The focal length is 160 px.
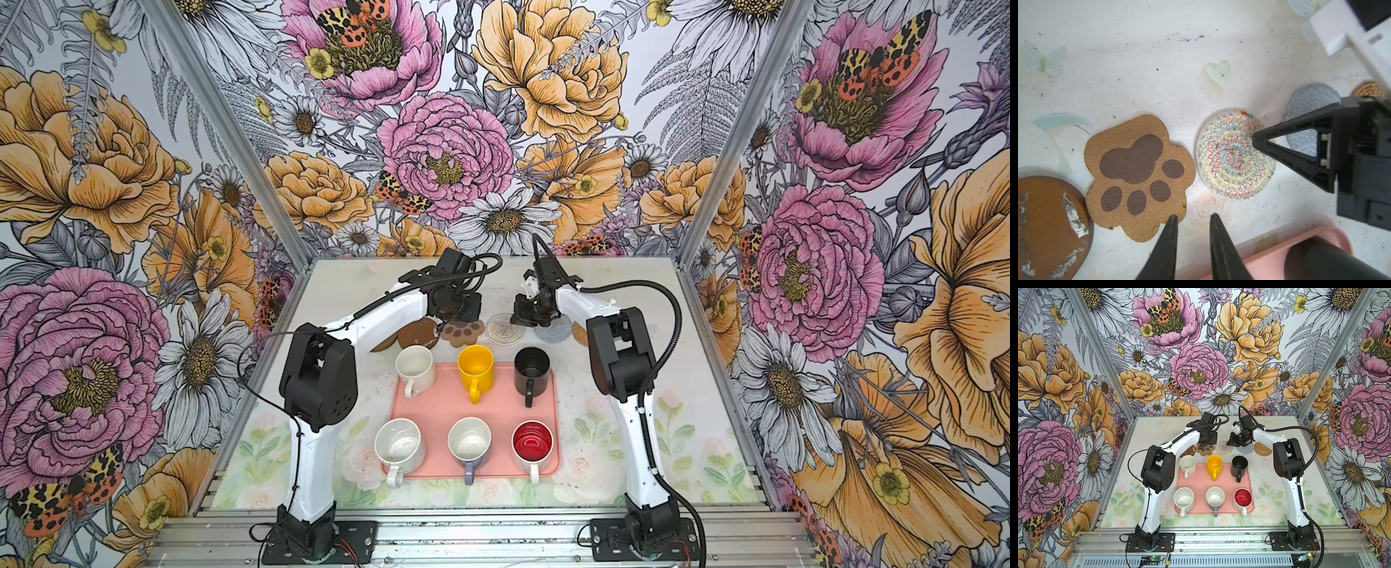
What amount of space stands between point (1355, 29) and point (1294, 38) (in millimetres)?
147

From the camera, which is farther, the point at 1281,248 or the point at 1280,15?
the point at 1280,15

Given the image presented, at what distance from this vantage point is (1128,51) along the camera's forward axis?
0.575ft

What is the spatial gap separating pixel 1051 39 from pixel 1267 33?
26.3cm

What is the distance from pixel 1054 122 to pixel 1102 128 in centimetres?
4.7

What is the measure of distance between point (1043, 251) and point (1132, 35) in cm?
22.6

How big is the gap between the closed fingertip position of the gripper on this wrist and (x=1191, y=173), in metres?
0.087

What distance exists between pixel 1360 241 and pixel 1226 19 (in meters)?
0.347

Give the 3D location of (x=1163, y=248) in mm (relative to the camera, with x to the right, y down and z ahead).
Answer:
(-18, 45, 69)

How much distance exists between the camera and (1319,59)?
9.42 inches

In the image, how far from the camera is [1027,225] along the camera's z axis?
138 millimetres

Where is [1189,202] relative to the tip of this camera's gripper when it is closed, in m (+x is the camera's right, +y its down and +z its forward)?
(-0.011, 0.021, 0.092)

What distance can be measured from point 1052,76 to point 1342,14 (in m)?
0.258

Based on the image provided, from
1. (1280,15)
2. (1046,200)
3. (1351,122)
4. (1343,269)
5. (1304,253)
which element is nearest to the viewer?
(1351,122)

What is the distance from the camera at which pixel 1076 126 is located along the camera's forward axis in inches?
6.31

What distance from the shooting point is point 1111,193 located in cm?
16.1

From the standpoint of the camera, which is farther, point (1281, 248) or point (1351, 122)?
point (1281, 248)

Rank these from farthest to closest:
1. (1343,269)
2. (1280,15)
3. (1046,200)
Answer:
(1280,15)
(1343,269)
(1046,200)

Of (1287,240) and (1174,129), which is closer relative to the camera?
(1174,129)

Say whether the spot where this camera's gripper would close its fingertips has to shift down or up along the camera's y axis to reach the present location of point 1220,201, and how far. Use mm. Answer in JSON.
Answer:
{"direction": "down", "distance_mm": 23}

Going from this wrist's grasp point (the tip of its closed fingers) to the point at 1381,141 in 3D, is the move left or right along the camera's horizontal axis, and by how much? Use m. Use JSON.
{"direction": "right", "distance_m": 0.107}

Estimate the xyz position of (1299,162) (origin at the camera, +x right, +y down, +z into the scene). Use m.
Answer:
(0.090, 0.019, 0.157)

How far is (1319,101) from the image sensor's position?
229 millimetres

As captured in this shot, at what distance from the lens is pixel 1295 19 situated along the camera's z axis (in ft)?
0.760

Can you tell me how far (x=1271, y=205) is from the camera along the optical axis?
0.698ft

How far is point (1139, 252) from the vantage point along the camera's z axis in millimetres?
172

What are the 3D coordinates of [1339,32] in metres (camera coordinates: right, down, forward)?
(0.090, -0.067, 0.109)
